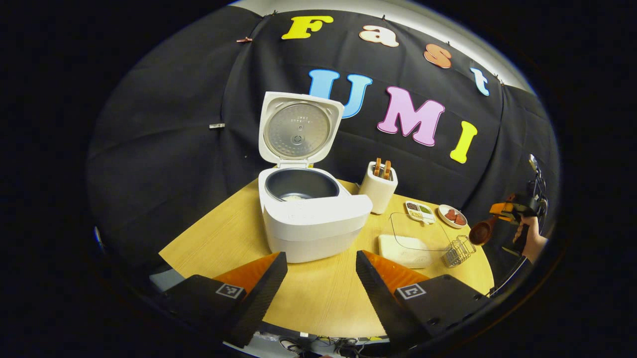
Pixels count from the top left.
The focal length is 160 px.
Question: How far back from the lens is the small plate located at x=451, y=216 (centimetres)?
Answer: Roughly 60.5cm.

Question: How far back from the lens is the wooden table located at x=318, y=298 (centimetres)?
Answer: Roughly 25.8cm.

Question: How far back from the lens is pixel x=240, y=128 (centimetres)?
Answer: Roughly 79.1cm.

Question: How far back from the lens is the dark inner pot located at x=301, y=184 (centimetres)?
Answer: Roughly 50.5cm.

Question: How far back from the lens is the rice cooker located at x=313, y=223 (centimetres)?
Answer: Roughly 25.2cm.

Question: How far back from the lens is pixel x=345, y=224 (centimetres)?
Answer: Roughly 28.4cm.

